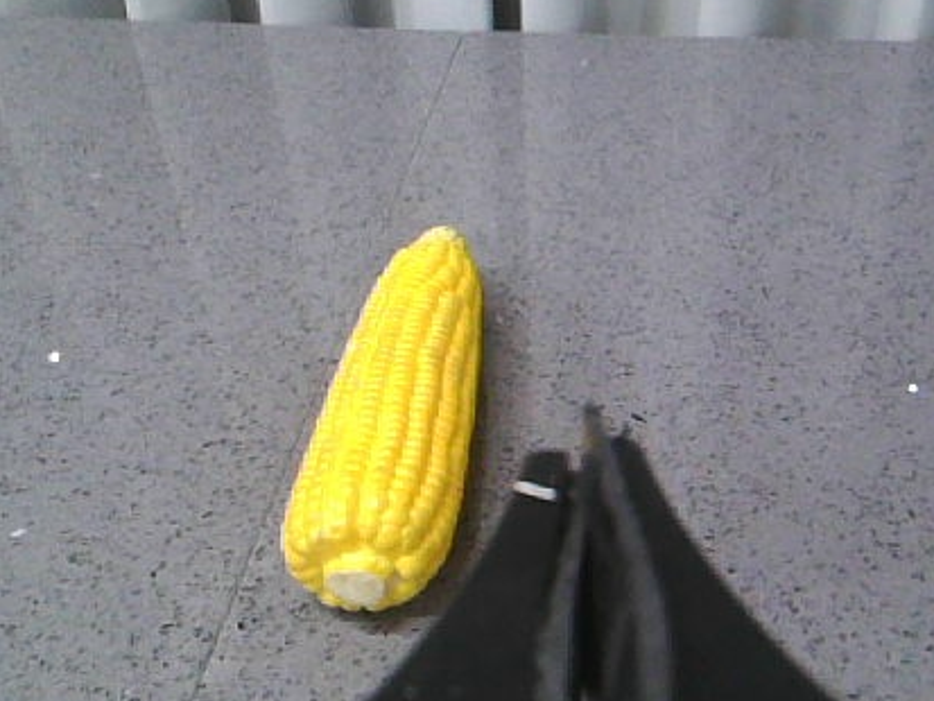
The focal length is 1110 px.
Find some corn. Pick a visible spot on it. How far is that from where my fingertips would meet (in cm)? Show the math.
Where the fingertips would meet: at (595, 532), depth ≈ 11.7 cm
Corn: at (376, 496), depth ≈ 32.4 cm
Forward = object depth − fingertip depth = 32.4 − 11.7 = 20.7 cm
Right of the fingertips ≈ -5.8 cm
Down from the fingertips ≈ 4.6 cm
Total distance = √(forward² + right² + down²) = √(20.7² + (-5.8)² + 4.6²) = 22.0 cm
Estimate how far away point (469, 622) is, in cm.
8.0
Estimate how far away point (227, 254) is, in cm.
50.8
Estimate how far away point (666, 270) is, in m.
0.497
